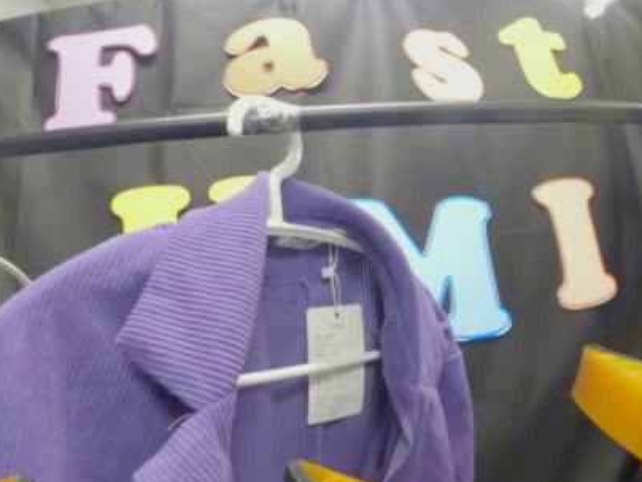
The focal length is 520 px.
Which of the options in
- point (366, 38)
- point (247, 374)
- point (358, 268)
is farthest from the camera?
point (366, 38)

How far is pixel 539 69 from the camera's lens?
3.491 feet

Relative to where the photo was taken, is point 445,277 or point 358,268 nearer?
point 358,268

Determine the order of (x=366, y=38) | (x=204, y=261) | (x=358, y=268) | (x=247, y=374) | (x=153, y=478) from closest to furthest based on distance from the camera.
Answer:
(x=153, y=478), (x=204, y=261), (x=247, y=374), (x=358, y=268), (x=366, y=38)

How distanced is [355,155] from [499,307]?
0.444 metres

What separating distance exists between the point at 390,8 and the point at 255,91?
1.456 feet

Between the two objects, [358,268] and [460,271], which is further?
[460,271]

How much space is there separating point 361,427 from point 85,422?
0.769 ft

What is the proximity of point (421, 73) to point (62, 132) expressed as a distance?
966 millimetres

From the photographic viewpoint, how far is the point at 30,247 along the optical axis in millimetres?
964

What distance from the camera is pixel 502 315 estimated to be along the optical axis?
0.941 m

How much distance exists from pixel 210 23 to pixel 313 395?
3.728 ft

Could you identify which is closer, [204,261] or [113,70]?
[204,261]

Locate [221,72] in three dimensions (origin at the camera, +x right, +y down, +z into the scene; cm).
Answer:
(-21.6, -45.4, 113.1)

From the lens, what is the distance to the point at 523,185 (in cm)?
100.4

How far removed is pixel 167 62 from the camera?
44.53 inches

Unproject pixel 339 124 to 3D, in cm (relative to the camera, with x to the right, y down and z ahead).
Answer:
(1.6, -9.1, 35.2)

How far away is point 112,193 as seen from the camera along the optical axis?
1.020 metres

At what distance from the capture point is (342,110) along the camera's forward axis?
349 millimetres

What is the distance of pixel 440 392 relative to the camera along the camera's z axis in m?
0.415

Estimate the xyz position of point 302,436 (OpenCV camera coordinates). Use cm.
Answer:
(-0.4, 16.3, 35.5)

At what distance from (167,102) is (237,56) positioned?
0.218m

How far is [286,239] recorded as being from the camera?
1.141 feet
